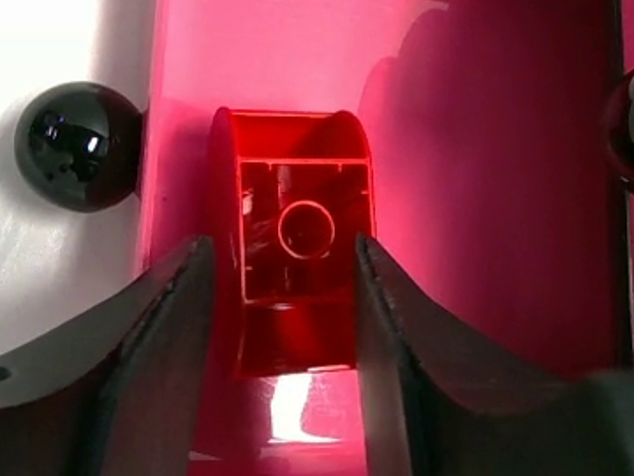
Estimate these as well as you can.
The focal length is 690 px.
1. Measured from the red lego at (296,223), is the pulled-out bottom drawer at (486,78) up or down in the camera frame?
Up
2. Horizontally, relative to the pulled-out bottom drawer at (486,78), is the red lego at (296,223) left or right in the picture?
Left
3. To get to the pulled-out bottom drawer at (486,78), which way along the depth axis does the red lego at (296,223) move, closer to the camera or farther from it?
Farther
